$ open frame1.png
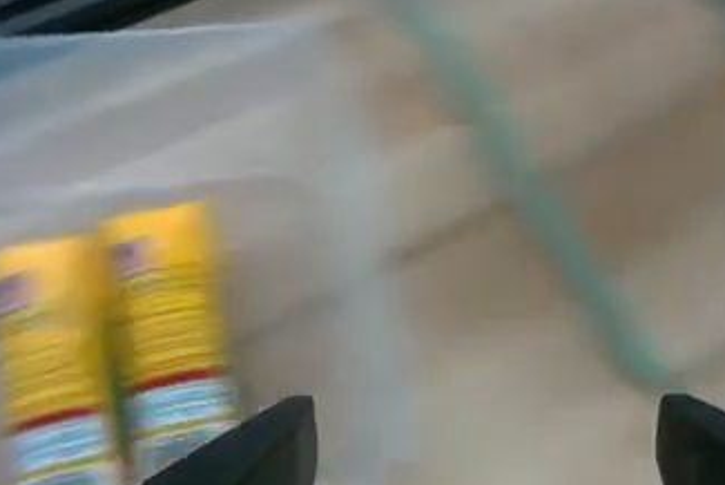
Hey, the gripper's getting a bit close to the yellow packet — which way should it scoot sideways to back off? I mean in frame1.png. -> right
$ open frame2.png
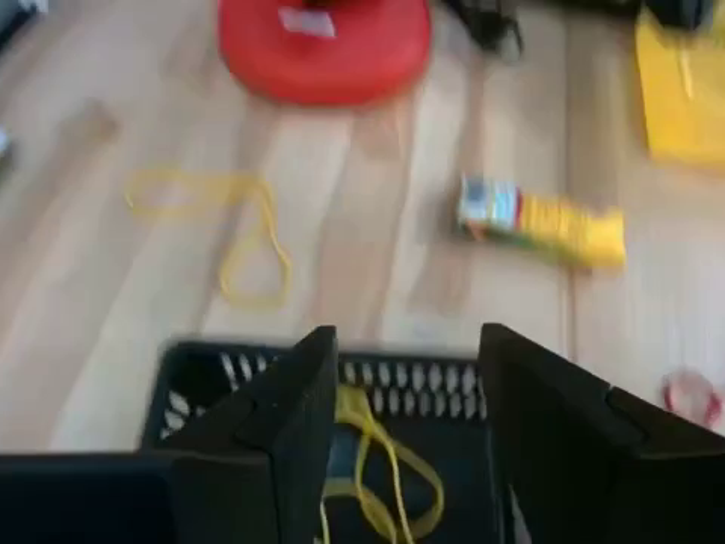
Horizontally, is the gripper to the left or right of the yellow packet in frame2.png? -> left
